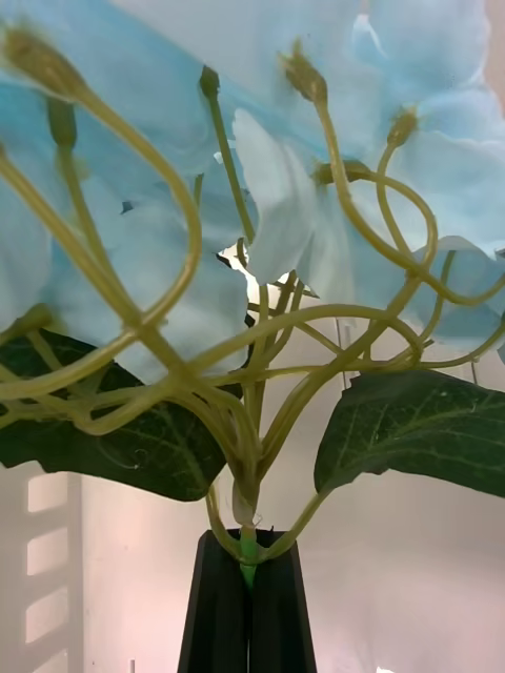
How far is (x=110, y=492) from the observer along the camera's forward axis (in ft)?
0.658

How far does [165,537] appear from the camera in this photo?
186mm

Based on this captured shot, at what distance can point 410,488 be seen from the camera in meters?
0.165

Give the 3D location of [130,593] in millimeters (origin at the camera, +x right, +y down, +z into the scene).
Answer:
(-53, 115, 182)

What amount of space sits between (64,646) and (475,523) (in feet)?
0.596

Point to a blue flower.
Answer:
(254, 189)

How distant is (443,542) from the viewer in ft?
0.518

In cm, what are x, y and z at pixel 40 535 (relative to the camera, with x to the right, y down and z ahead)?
(-9.3, 8.9, 18.2)

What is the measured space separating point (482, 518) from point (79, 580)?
179 mm

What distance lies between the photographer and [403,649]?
155 millimetres

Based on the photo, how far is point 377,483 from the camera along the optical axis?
16.9 centimetres

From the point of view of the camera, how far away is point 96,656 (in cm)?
18.0

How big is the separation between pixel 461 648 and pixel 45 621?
168mm

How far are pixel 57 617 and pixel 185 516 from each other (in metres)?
0.070

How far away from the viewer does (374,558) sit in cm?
16.3
